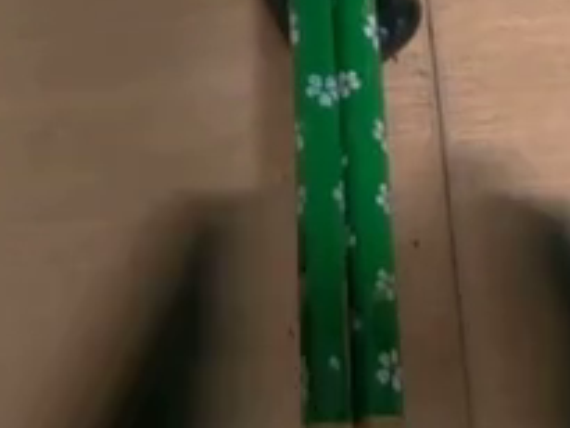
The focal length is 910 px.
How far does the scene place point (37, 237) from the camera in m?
0.165

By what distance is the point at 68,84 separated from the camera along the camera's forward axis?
169 millimetres

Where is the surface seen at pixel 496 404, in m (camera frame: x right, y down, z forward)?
(0.036, 0.032, 0.151)

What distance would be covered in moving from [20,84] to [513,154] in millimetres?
91

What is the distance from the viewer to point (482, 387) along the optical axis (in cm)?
15.2

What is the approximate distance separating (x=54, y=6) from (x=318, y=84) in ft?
0.214

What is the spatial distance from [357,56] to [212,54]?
0.142ft

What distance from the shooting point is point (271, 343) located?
6.07 inches

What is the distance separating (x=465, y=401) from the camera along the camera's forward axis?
151mm

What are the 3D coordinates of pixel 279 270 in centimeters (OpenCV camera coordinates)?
(-0.1, 1.0, 15.8)

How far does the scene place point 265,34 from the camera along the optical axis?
0.552ft

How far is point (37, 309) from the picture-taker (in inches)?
6.35

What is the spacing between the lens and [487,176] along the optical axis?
6.45 inches

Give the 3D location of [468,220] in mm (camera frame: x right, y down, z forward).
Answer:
(33, 1, 162)

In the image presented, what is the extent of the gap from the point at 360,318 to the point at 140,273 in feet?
0.175

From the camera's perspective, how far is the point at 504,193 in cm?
16.3
